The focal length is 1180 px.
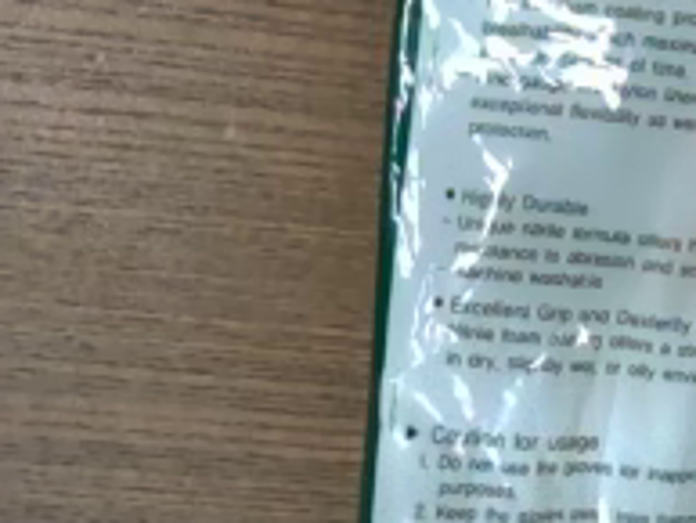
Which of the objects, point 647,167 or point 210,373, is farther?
point 210,373

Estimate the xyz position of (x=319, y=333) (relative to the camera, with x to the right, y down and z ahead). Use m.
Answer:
(-0.004, 0.011, 0.183)

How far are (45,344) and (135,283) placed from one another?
1.6cm

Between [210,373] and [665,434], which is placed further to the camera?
[210,373]

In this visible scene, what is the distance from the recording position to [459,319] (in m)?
0.166

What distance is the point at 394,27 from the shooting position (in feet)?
0.573

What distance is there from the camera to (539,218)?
16.3 cm

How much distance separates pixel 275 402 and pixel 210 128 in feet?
0.137

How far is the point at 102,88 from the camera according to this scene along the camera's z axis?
0.184 m

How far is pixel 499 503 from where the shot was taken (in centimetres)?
16.6

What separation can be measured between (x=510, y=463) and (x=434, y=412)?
13 mm

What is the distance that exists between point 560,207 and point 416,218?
20mm

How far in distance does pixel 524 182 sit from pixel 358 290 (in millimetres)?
33

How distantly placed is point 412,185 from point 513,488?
0.045 m

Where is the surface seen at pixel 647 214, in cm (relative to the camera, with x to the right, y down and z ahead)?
(4.2, -0.7, 16.2)

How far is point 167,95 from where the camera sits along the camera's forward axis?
183mm

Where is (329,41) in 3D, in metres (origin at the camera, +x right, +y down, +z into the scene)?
(-0.002, -0.032, 0.180)

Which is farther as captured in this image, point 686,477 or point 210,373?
point 210,373

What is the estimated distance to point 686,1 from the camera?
159 millimetres

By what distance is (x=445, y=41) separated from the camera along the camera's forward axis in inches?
6.57

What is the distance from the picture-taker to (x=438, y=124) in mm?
167
